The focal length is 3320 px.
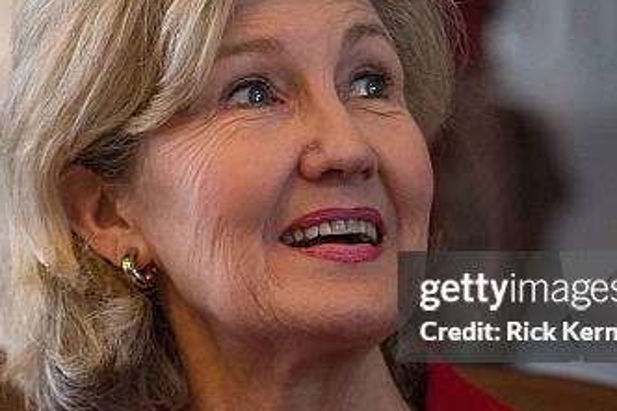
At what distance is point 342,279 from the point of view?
2.77 metres

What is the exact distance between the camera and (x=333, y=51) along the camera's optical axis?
113 inches

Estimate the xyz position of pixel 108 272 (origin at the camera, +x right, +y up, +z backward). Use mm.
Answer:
(-190, -64, -3153)

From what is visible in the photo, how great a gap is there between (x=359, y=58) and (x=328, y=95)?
98 mm

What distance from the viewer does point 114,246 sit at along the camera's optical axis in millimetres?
3097

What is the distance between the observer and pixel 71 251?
123 inches

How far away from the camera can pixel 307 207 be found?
2798 mm

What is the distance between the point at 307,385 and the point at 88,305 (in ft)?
0.99

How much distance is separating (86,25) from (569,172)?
969 mm

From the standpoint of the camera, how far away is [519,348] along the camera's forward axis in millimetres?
3544

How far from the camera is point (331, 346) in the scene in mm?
2845

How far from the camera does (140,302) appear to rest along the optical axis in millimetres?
3129

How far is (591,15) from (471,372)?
509 mm

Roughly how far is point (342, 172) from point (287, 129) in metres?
0.07

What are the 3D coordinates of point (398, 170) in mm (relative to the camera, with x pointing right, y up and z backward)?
(77, 30, -2849)

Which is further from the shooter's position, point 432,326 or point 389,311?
point 432,326

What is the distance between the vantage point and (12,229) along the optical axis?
322 cm

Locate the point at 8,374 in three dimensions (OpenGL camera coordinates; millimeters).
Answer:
(-315, -177, -3476)

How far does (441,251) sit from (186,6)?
82cm

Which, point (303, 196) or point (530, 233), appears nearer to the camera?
point (303, 196)
